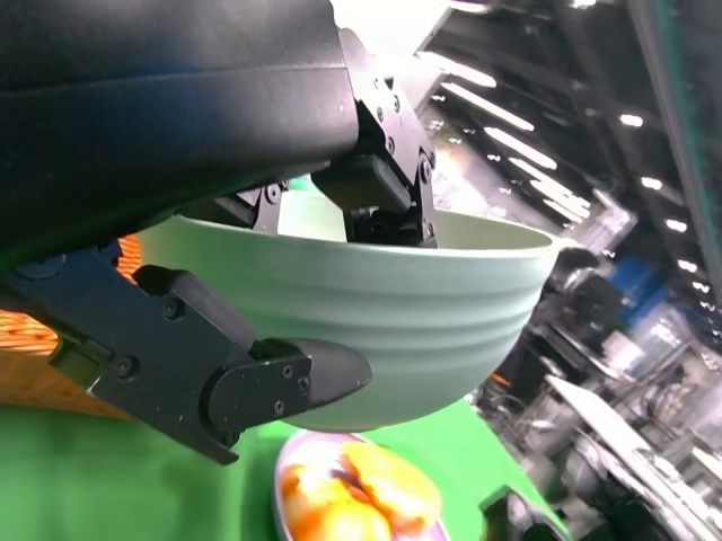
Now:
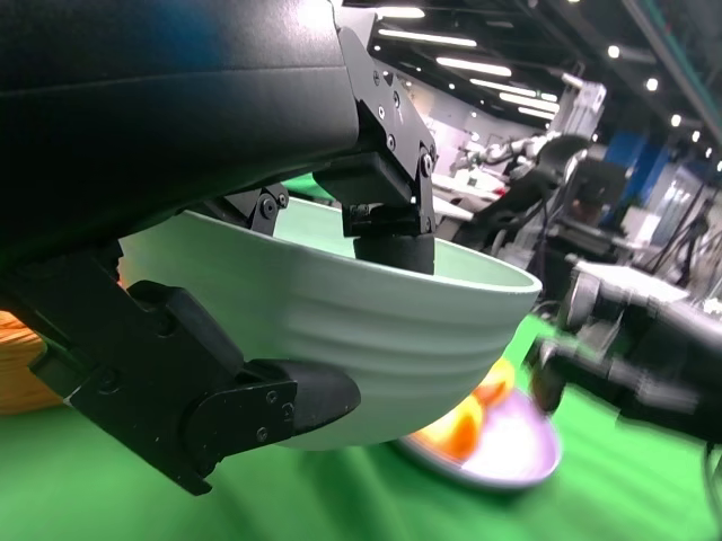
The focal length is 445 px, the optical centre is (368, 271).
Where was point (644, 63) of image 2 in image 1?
[672, 203]
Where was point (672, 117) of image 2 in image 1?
[681, 260]
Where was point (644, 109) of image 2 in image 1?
[659, 244]
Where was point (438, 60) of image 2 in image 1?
[486, 129]
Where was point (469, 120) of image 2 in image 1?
[496, 193]
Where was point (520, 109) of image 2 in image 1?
[545, 201]
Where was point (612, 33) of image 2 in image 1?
[651, 165]
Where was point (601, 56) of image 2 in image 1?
[635, 182]
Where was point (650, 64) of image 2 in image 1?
[677, 206]
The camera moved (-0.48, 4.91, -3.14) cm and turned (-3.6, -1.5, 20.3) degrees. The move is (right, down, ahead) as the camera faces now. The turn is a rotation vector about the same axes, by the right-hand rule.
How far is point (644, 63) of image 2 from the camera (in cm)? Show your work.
In image 1: (672, 203)
Lens distortion: small
Corrected for the turn = (672, 203) rotated by (3.6, 1.5, -20.3) degrees = (646, 65)
Parallax in x = 646 − 644 = 2 px, too small to triangulate
Estimated depth ≈ 452.7 cm
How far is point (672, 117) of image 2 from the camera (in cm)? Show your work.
In image 1: (681, 260)
Lens distortion: small
Corrected for the turn = (681, 260) rotated by (3.6, 1.5, -20.3) degrees = (673, 119)
Parallax in y = 119 − 117 = 2 px, too small to triangulate
Estimated depth ≈ 500.0 cm
